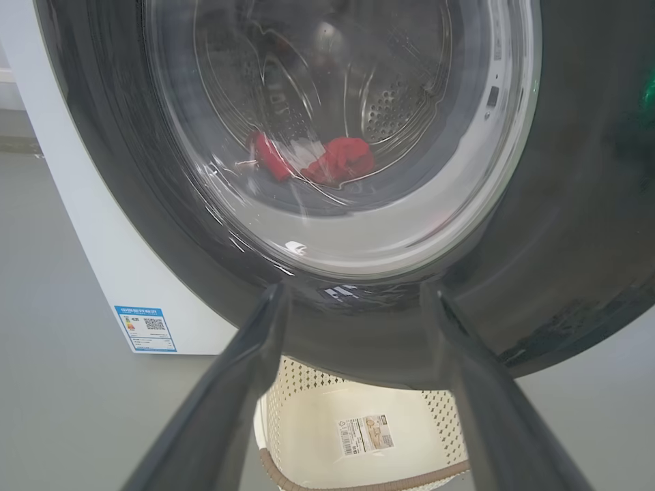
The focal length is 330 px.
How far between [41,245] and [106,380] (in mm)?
388

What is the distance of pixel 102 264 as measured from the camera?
431 millimetres

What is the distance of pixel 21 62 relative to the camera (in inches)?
12.16

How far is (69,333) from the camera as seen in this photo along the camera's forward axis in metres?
0.57

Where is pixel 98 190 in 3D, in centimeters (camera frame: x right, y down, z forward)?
(-24.7, -5.9, 37.7)

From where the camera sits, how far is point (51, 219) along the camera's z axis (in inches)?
30.73

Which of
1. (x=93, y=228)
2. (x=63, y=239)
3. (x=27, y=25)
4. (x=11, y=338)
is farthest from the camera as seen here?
(x=63, y=239)

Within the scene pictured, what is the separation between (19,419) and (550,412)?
2.719ft

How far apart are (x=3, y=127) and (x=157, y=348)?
93.5cm

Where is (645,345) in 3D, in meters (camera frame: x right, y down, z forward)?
(0.774, 0.243, 0.716)

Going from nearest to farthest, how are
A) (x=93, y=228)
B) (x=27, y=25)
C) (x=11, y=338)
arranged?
1. (x=27, y=25)
2. (x=93, y=228)
3. (x=11, y=338)

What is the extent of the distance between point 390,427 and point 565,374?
41.2cm

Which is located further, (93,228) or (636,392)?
(636,392)

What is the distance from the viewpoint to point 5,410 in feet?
1.50

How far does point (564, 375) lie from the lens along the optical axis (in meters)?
0.62

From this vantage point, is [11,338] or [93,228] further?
[11,338]

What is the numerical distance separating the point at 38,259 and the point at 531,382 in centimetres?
99.8

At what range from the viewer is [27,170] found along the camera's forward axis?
924mm

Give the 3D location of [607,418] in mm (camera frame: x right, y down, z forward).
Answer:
(526, 325, 552)

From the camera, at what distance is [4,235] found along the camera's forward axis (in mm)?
724

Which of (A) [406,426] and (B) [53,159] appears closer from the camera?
(B) [53,159]

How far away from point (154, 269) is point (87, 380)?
0.779 ft

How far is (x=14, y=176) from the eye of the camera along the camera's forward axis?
0.90 meters
